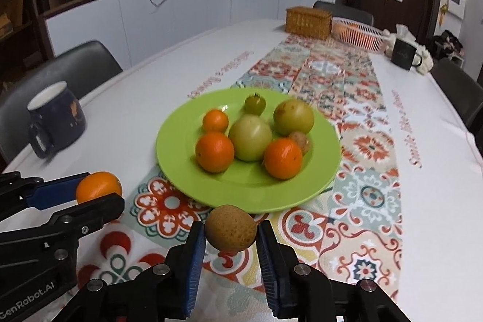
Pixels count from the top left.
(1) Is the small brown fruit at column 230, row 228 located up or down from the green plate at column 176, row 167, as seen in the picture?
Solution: down
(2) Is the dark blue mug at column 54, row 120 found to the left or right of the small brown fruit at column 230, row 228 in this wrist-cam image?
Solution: left
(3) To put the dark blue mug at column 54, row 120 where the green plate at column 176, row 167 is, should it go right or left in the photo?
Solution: right
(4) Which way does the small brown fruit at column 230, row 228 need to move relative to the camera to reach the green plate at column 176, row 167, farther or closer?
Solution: farther
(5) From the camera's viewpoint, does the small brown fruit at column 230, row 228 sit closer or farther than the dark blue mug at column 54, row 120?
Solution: closer
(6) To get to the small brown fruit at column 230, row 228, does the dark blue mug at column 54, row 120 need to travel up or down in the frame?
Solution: down
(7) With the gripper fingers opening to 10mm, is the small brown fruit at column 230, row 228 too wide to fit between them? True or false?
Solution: true
